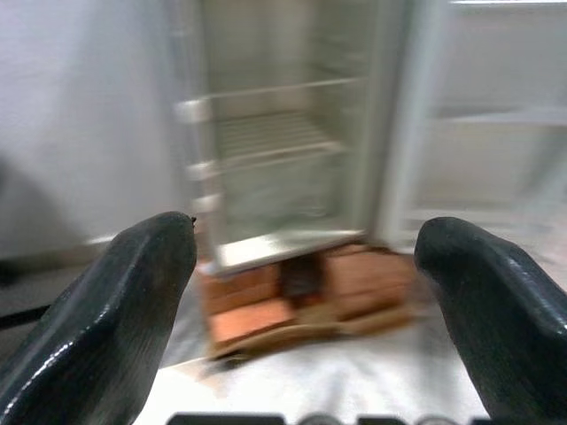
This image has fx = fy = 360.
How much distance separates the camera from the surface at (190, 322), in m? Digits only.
1.045

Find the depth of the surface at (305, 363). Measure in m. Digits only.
0.942

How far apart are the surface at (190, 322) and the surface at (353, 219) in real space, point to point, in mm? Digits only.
552

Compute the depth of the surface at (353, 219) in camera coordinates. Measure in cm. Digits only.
100.7

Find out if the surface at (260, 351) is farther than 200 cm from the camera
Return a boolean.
false

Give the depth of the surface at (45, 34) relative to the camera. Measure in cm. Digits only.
89.4

